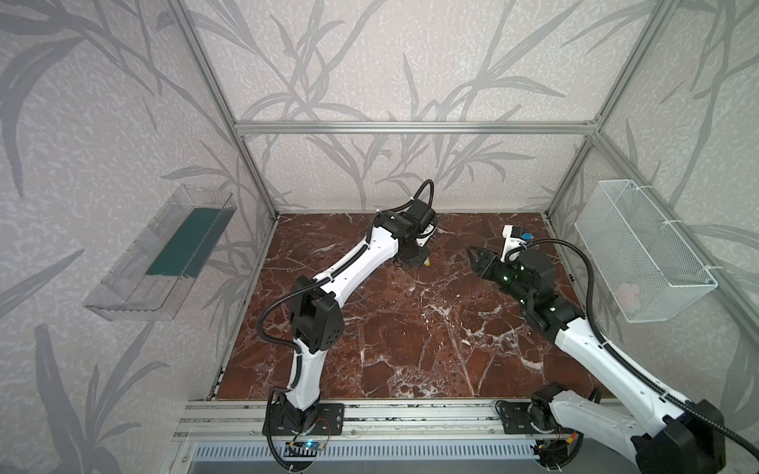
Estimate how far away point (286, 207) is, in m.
1.254
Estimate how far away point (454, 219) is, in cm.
122.0
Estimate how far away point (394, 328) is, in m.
0.920
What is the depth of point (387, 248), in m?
0.588
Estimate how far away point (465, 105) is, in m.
0.935
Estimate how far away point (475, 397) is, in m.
0.798
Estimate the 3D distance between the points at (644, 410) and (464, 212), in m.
0.914
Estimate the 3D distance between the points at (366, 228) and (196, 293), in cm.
60.3
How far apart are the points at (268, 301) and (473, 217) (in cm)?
85.0
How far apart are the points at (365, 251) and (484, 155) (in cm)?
72.2
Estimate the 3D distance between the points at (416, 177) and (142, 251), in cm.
86.0
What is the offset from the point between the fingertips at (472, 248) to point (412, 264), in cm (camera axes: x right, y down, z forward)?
-15.9, 4.1, 0.2
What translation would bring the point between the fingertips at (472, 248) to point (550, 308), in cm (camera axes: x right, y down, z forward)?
9.9, 10.9, -20.3
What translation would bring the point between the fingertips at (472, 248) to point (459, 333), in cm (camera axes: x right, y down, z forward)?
-0.7, 27.0, 14.0
